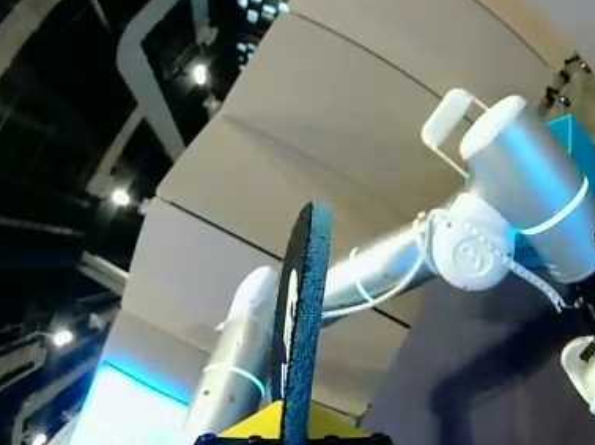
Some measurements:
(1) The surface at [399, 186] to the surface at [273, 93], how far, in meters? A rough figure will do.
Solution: I'd say 0.98 meters.
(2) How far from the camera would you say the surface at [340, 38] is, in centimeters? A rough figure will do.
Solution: Approximately 188 centimeters.
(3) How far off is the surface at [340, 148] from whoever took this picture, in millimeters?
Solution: The depth is 2015 millimeters.
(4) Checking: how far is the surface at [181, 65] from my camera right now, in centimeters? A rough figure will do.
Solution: About 524 centimeters.
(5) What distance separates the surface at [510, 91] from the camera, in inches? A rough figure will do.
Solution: Around 74 inches.
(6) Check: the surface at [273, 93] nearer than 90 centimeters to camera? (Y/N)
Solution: N
